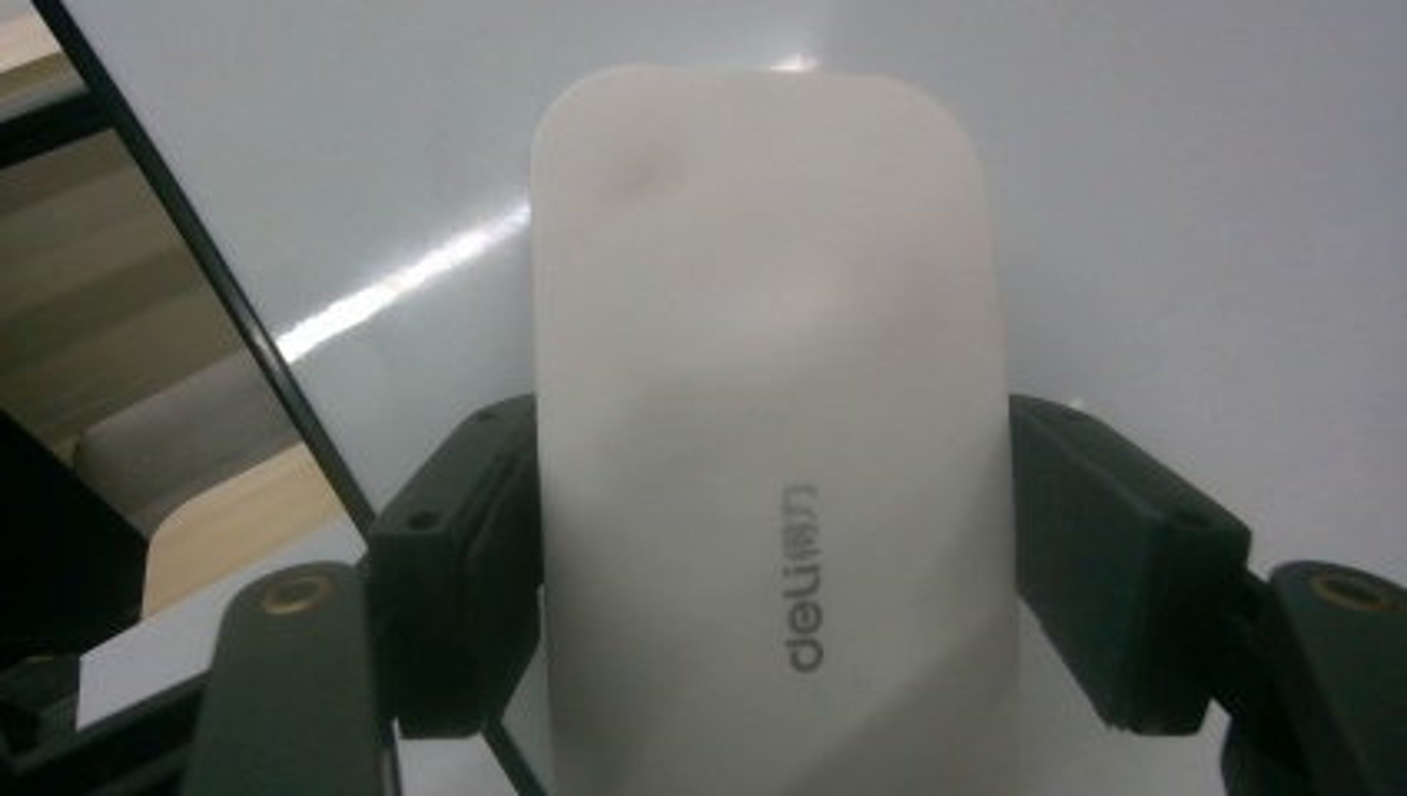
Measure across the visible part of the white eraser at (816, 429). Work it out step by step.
Physical span: about 6.0 cm
Edge pixels: (543, 438), (1007, 424)
Span in pixels = sqrt((1007 - 543)^2 + (438 - 424)^2) = 464 px
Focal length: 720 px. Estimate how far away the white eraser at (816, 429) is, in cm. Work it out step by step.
Distance from the camera = focal length * physical span / span in pixels = 720 * 6.0 / 464 = 9.3 cm
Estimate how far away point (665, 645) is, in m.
0.086
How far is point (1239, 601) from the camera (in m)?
0.069
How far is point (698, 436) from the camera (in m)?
0.088
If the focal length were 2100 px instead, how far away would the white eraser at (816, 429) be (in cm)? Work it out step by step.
Distance from the camera = focal length * physical span / span in pixels = 2100 * 6.0 / 464 = 27.2 cm
